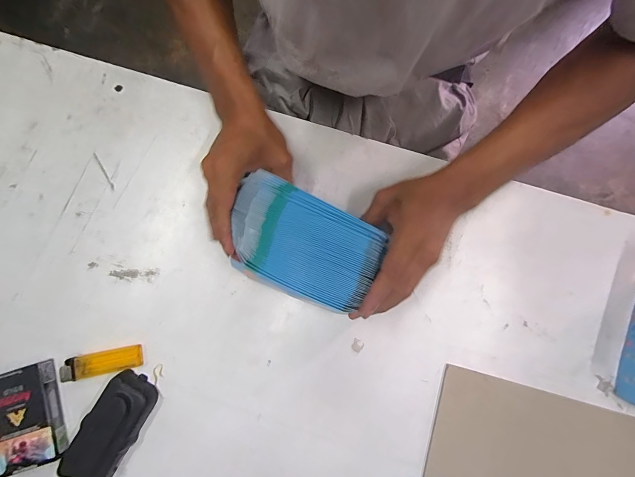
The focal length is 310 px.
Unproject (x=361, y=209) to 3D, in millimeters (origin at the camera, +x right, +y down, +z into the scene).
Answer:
(50, -34, 352)

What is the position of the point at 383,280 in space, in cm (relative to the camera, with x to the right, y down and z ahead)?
(6.0, 3.8, 27.9)

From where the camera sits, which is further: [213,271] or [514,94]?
[514,94]

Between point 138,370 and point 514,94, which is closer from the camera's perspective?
point 138,370

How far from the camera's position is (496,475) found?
30.8 centimetres

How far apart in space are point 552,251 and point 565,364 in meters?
0.122

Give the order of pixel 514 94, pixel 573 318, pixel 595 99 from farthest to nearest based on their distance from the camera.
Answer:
pixel 514 94
pixel 573 318
pixel 595 99

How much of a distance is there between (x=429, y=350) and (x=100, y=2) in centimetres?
155.2

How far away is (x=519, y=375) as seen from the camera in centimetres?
32.3

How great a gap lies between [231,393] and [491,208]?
1.158ft

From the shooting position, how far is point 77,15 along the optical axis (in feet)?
3.773

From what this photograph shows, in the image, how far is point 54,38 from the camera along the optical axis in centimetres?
123.3

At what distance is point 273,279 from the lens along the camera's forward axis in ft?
0.942

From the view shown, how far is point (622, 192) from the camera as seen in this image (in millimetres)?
1026

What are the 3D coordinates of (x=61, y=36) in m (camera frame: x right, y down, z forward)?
(-1.016, -0.801, 1.216)

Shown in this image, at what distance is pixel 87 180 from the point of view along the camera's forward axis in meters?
0.352

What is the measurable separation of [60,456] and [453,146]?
1.930ft

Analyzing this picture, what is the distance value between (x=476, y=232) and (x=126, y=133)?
1.396ft

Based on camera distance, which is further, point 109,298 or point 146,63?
point 146,63

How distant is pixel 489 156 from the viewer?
30.3cm

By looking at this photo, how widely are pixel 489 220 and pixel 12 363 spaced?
1.763ft

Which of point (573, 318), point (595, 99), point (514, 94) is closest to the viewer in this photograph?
point (595, 99)

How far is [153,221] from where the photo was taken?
0.350m
